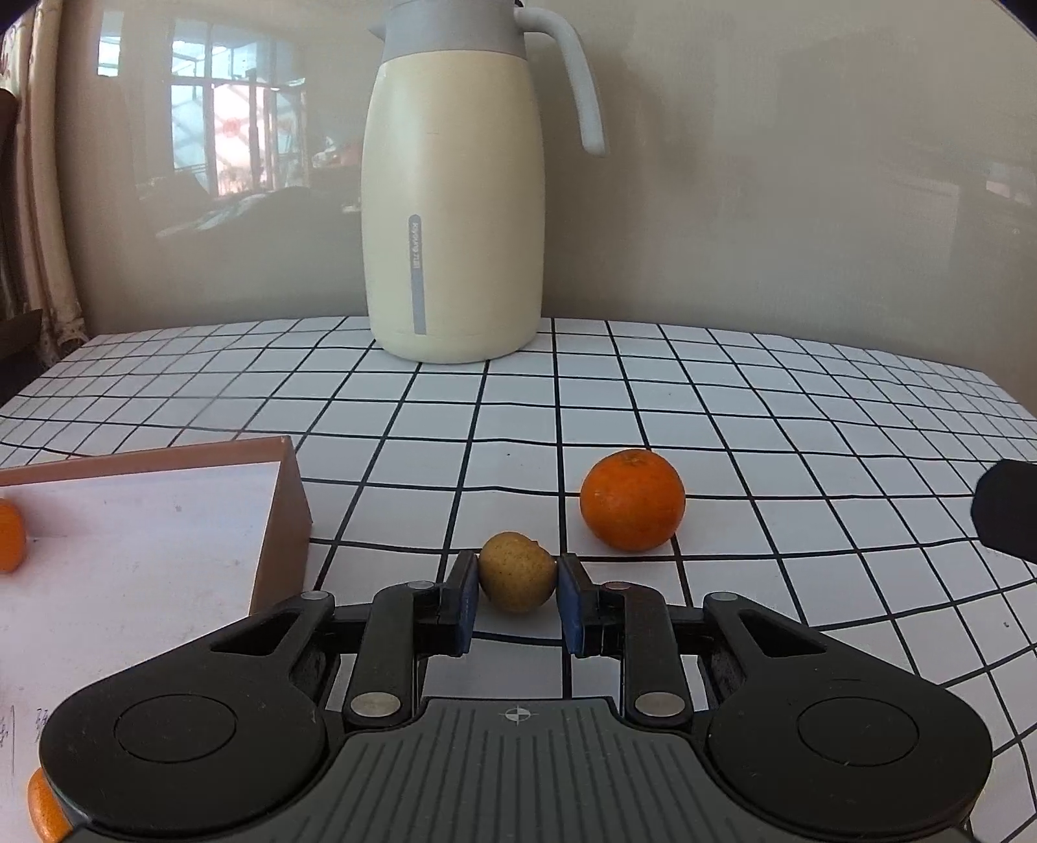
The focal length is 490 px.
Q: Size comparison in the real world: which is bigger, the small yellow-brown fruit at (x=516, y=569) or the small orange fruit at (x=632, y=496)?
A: the small orange fruit
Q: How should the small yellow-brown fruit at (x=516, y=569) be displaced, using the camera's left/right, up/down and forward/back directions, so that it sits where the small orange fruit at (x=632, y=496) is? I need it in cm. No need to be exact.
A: right 4 cm, up 2 cm, forward 4 cm
